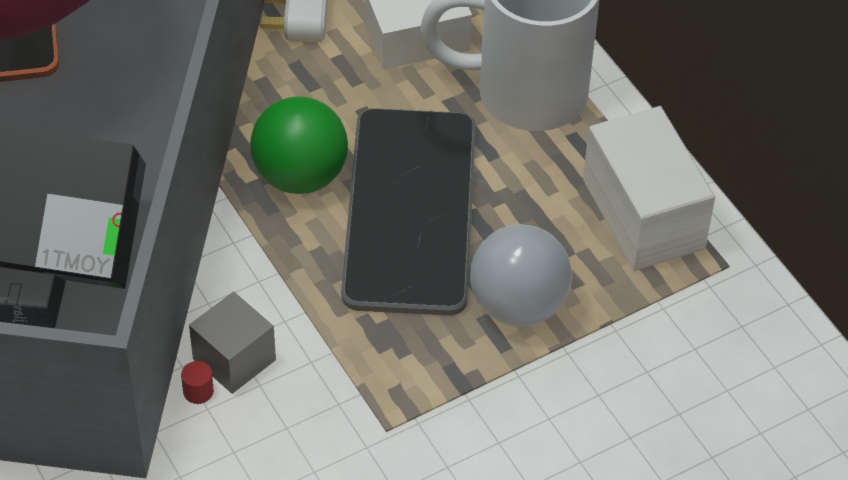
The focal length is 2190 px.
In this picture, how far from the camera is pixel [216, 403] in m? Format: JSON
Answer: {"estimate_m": 1.200}
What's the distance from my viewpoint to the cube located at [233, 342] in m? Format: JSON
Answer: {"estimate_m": 1.185}
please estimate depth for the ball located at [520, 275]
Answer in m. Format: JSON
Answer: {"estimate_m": 1.191}
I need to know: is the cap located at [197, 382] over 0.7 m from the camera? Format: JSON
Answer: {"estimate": true}
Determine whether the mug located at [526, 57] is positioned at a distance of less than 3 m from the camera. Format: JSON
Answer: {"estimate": true}
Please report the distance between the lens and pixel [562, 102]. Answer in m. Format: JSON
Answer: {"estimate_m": 1.306}
